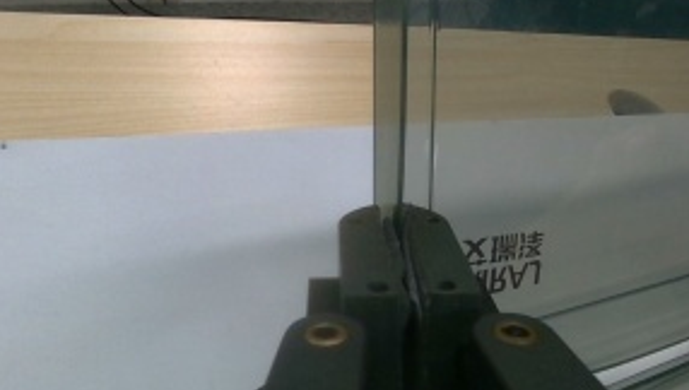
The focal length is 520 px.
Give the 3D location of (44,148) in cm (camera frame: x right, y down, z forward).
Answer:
(-9.8, -1.5, 16.9)

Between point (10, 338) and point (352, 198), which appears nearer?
point (10, 338)

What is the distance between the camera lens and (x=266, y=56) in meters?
0.268

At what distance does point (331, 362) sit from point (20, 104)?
7.72 inches

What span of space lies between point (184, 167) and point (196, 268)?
4.1 cm

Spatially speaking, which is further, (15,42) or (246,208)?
(15,42)

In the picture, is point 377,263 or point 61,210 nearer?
point 377,263

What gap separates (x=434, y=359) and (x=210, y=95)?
0.192m

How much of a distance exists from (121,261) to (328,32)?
19.3 cm

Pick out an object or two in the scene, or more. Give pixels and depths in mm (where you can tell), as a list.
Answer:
- lid (405, 97)
- pale wooden strip (68, 73): 222 mm

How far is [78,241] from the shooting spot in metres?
0.151

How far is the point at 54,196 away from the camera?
15.8cm

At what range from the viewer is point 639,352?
6.83 inches

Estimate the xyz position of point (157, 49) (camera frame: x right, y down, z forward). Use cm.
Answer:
(-8.9, -6.9, 24.8)

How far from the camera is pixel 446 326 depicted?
7.7cm

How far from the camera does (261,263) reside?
0.542 ft

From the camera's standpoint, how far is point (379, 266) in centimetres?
8.9

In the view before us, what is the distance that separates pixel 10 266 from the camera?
14.1 centimetres
